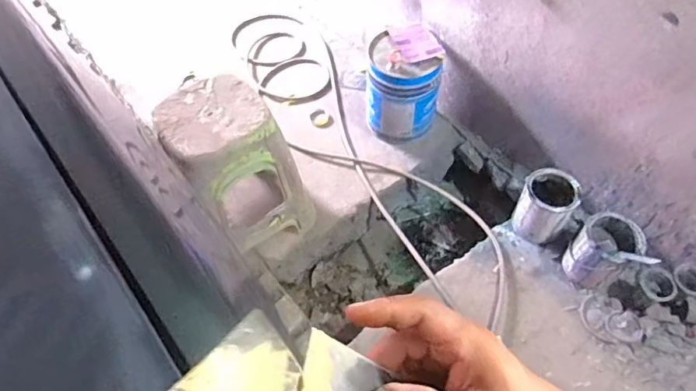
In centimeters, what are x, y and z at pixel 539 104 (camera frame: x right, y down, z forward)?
(65.2, -30.9, 165.1)

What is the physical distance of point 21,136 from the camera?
53.2 centimetres

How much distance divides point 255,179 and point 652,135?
4.306 ft

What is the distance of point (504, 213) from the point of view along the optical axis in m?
1.940

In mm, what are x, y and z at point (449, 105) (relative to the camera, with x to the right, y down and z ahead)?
(418, -370, 1991)

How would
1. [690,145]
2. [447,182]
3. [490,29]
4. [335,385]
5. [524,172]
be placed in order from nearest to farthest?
[335,385] → [690,145] → [490,29] → [524,172] → [447,182]

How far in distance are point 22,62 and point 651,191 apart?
5.222ft

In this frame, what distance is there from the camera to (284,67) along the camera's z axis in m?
2.228

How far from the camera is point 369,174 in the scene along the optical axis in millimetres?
1844

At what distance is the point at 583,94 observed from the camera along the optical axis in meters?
1.479

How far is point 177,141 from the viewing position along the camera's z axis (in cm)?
128.1

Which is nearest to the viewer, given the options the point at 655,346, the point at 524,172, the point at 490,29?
the point at 655,346

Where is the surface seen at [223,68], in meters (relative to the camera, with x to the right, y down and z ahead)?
(-0.586, -0.597, 2.282)

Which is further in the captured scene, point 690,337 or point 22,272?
point 690,337

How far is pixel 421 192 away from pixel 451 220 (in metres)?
0.170

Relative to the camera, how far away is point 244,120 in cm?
130.9

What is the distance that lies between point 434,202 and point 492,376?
178.7cm

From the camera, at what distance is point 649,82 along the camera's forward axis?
1293mm

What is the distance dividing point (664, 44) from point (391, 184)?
0.930 meters

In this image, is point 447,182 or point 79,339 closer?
point 79,339

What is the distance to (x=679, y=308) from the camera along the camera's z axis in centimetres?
148.1

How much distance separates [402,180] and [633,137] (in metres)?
0.763
